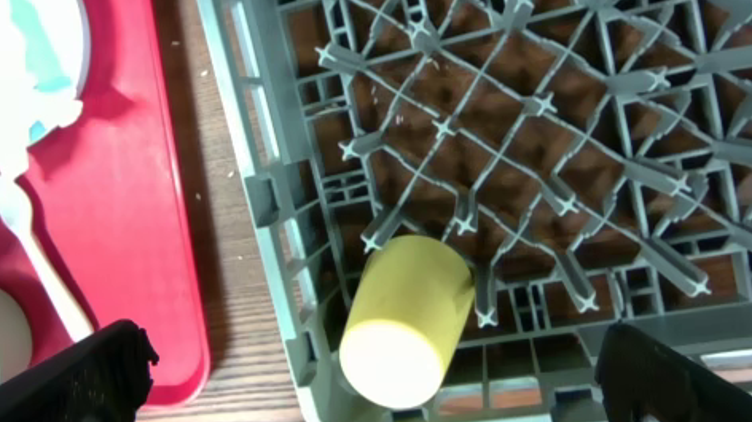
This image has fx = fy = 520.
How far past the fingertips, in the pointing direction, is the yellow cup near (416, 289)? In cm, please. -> Approximately 16.3 cm.
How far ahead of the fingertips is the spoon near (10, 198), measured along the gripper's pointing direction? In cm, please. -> That'd be 30.2 cm.
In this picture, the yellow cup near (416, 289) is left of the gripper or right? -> Right!
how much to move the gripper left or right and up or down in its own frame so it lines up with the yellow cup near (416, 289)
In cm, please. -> You'd move 2.5 cm to the right and 11.7 cm down.
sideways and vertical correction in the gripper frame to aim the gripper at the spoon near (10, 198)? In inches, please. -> Aligning the claw with the spoon near (10, 198) in the gripper's own frame takes 11.9 in to the left and 5.4 in down.
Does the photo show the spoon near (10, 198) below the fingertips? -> No.
